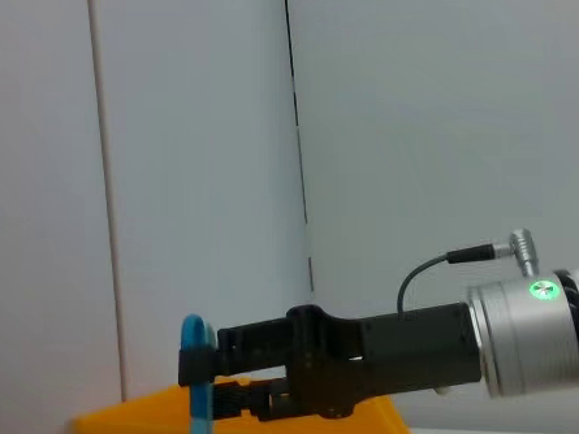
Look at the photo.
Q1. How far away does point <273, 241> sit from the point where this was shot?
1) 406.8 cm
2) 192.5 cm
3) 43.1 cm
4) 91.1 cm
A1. 4

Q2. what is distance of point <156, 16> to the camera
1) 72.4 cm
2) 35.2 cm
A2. 1

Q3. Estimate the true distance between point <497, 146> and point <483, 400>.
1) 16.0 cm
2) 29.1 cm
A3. 2

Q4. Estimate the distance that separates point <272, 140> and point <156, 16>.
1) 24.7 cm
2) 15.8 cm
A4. 1

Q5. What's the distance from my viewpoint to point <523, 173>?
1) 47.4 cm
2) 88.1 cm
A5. 2

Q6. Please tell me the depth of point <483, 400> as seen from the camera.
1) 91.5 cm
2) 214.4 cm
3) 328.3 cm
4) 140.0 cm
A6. 1

